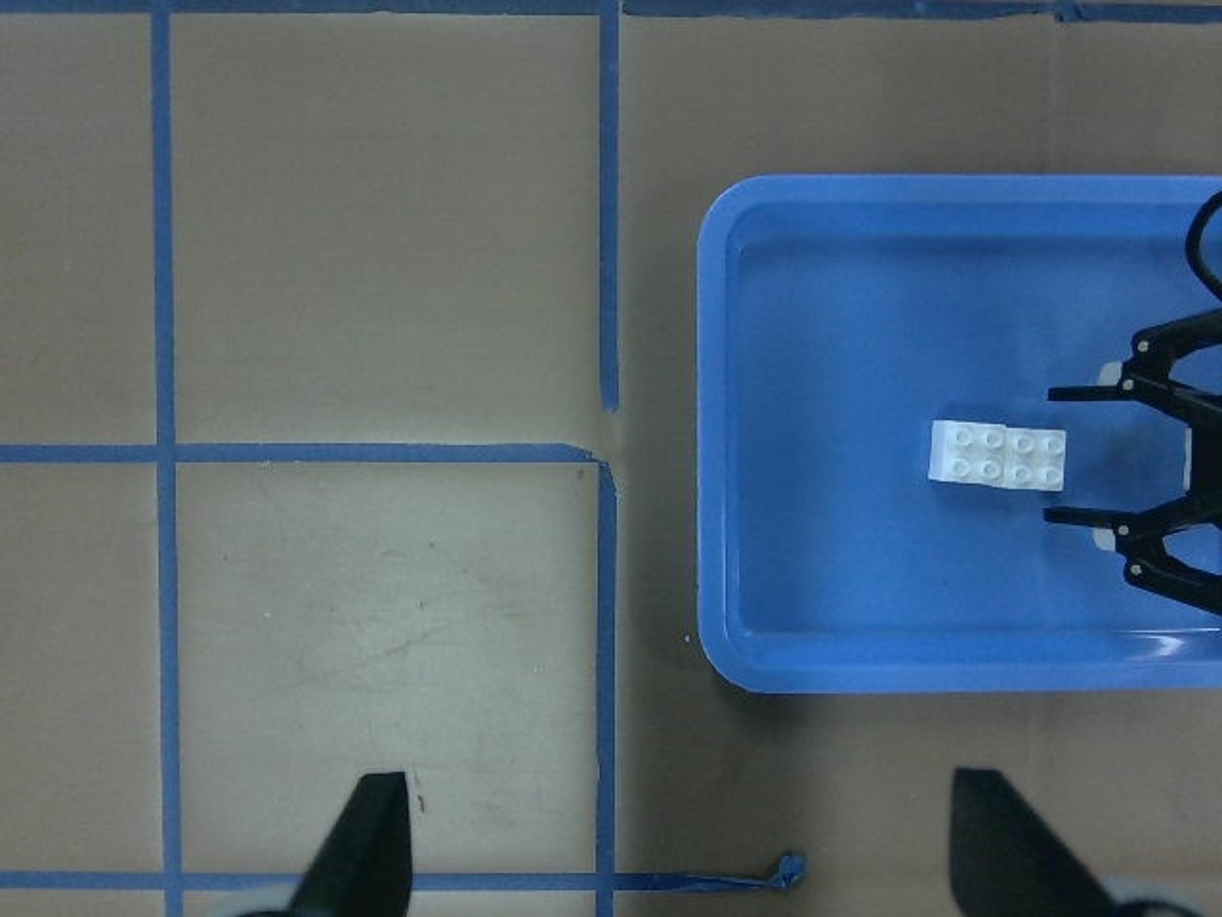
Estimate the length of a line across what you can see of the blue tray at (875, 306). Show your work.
Actual span: about 26.2 cm
Edges: (960, 176), (960, 688)
Span in pixels = 688 - 176 = 512 px
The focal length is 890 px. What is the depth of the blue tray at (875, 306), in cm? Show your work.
Distance from the camera = focal length * actual span / span in pixels = 890 * 26.2 / 512 = 45.5 cm
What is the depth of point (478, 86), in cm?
47.5
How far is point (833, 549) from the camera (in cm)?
48.7
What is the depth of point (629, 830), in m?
0.493
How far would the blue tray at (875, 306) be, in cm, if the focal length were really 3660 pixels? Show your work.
Distance from the camera = focal length * actual span / span in pixels = 3660 * 26.2 / 512 = 187.3 cm
